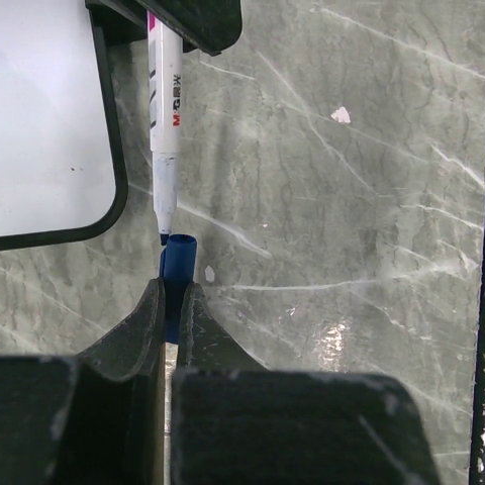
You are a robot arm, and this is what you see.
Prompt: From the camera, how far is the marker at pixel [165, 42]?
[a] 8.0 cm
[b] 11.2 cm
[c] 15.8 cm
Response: b

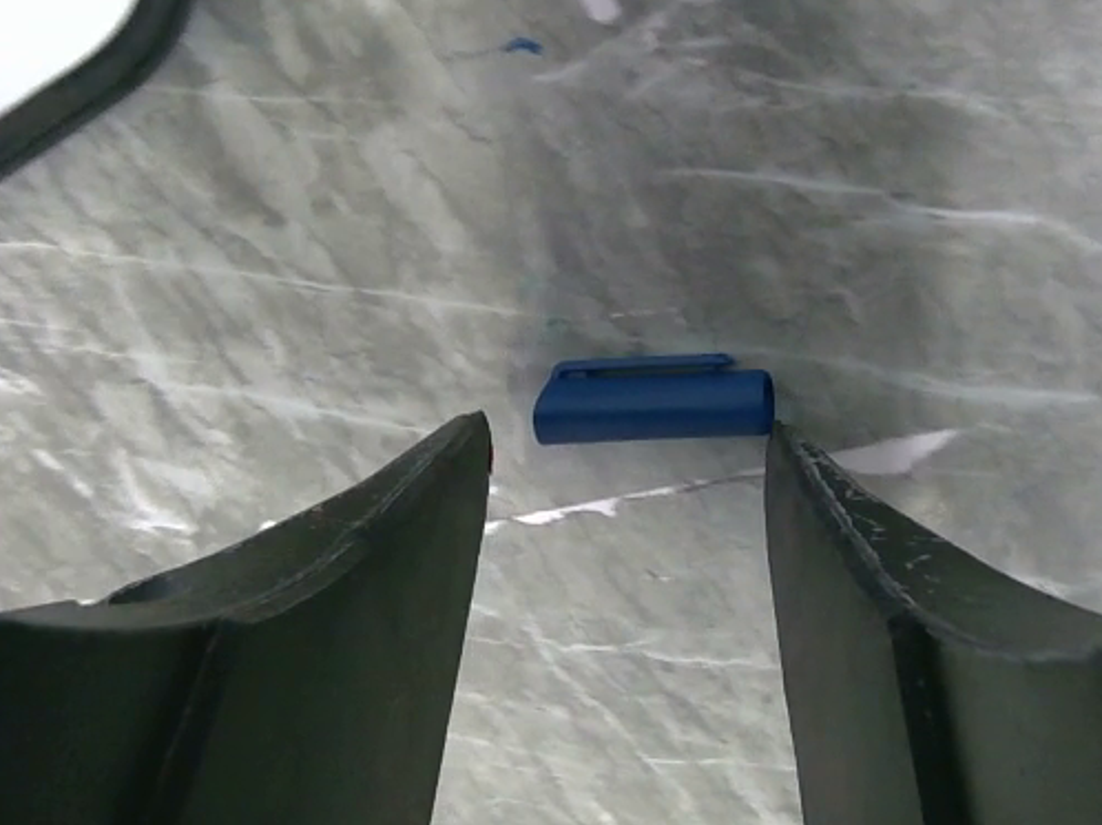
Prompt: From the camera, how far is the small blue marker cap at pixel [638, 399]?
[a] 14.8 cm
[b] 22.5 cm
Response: a

